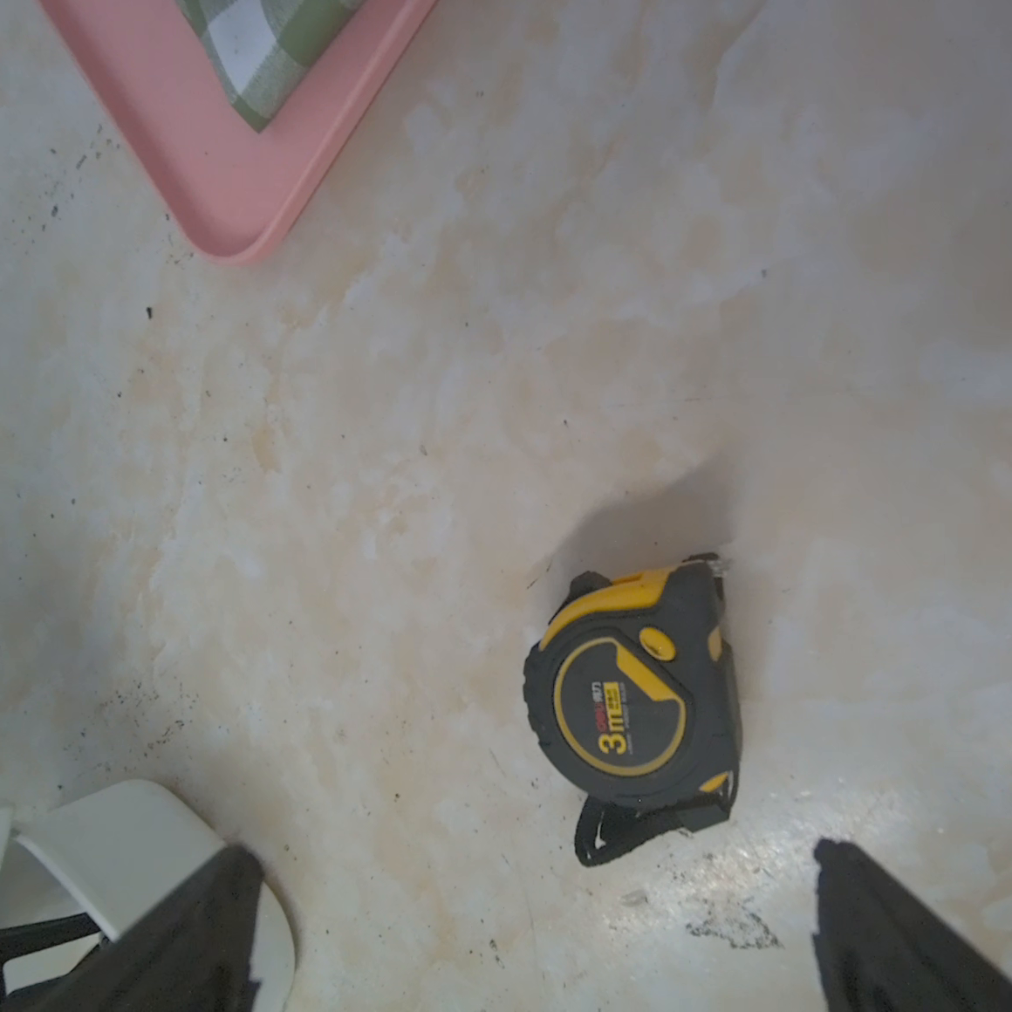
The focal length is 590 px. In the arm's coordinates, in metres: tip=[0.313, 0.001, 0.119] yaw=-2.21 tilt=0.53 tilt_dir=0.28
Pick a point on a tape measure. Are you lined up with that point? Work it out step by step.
Tape measure: pixel (632, 697)
Going straight down, the gripper lands at: (658, 680)
Gap right in the picture: about -0.007 m
Gap up in the picture: about -0.005 m
Picture right, in the arm's axes = (cos(yaw), sin(yaw)) = (cos(-2.21), sin(-2.21)) = (-0.597, -0.803)
Picture up, in the arm's axes = (-sin(yaw), cos(yaw)) = (0.803, -0.597)
Move = gap right * picture right + gap up * picture up = -0.007 * (-0.597, -0.803) + (-0.005) * (0.803, -0.597) = (0.000, 0.009) m
Goal = tip + move = (0.313, 0.001) + (0.000, 0.009) = (0.313, 0.010) m
Distance to move = sqrt(0.000^2 + 0.009^2) = 0.009 m
Lined up (within 0.02 m)? 0.009 < 0.02, so yes
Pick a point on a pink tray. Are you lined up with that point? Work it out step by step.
Pink tray: pixel (235, 181)
Going straight down, the gripper lands at: (658, 680)
Gap right in the picture: about -0.182 m
Gap up in the picture: about 0.154 m
Picture right, in the arm's axes = (cos(yaw), sin(yaw)) = (cos(-2.21), sin(-2.21)) = (-0.597, -0.803)
Picture up, in the arm's axes = (-sin(yaw), cos(yaw)) = (0.803, -0.597)
Move = gap right * picture right + gap up * picture up = -0.182 * (-0.597, -0.803) + 0.154 * (0.803, -0.597) = (0.232, 0.054) m
Goal = tip + move = (0.313, 0.001) + (0.232, 0.054) = (0.545, 0.055) m
Distance to move = sqrt(0.232^2 + 0.054^2) = 0.238 m
Lined up (within 0.02 m)? 0.238 >= 0.02, so no
